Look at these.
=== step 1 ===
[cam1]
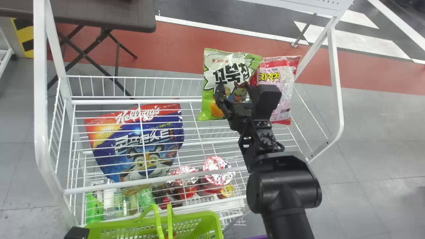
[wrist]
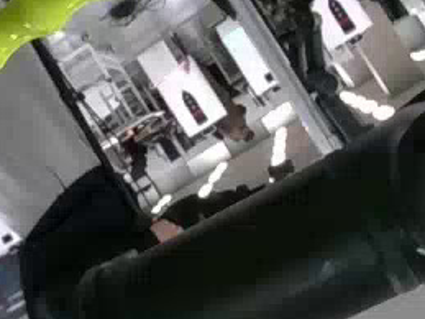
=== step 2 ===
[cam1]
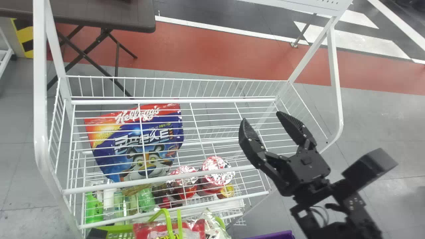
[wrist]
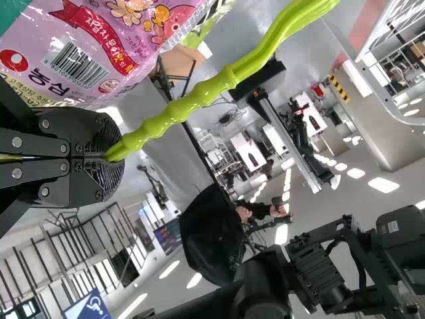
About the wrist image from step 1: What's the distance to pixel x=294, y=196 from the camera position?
32.1cm
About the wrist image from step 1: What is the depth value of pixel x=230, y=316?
31.8cm
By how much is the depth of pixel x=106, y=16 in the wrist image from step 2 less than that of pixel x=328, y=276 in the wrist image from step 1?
9.3cm
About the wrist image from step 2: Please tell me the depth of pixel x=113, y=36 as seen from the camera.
22.8cm
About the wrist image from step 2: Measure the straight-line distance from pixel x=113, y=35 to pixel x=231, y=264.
143.1cm
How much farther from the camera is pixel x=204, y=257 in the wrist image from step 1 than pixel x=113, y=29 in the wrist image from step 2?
9.7cm
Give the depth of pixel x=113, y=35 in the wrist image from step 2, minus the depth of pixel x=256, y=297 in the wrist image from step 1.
-8.8cm
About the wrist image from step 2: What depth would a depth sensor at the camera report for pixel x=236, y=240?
148.6cm
